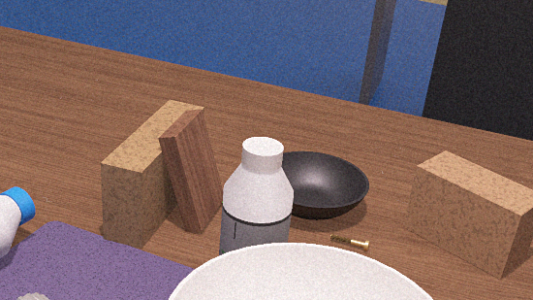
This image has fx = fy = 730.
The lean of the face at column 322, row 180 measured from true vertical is 48 degrees.
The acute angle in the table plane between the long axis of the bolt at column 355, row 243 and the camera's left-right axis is 19 degrees.
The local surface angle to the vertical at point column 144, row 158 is 90 degrees.
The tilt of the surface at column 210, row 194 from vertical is 18 degrees.
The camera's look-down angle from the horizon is 27 degrees.
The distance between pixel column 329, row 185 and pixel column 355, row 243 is 96 mm.
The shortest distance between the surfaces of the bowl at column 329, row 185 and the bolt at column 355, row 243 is 16 mm.
